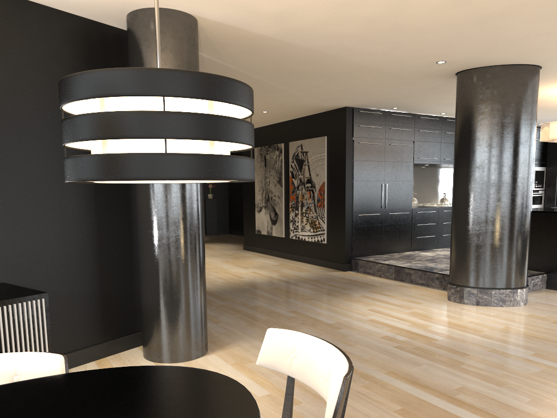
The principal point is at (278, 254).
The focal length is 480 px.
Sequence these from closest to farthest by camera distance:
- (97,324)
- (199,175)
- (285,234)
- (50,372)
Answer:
(199,175), (50,372), (97,324), (285,234)

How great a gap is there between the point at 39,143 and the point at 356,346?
3040 mm

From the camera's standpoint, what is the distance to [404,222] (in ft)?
28.9

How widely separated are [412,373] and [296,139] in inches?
250

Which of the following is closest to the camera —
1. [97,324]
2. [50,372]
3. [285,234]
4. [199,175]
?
[199,175]

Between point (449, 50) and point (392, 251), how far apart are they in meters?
4.48

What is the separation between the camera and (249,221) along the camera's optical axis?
1101 centimetres

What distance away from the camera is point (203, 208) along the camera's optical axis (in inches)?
158

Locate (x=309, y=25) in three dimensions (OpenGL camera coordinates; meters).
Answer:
(0.26, 1.90, -3.98)

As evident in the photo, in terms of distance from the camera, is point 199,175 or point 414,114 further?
point 414,114

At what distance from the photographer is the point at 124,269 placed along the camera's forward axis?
4191 mm

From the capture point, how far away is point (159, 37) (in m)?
1.36

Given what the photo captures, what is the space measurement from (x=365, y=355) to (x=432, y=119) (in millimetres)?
6244

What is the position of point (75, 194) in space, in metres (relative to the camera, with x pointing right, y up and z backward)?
(-1.59, 0.48, -3.77)

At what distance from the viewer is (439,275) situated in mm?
6677

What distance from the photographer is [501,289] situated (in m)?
5.62

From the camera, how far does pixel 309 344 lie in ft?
6.27

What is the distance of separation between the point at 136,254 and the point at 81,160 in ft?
10.5

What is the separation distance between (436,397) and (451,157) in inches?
278

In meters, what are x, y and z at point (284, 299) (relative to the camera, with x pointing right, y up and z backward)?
(0.08, -0.57, -6.18)

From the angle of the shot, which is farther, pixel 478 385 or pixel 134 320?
pixel 134 320

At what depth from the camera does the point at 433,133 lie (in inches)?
352
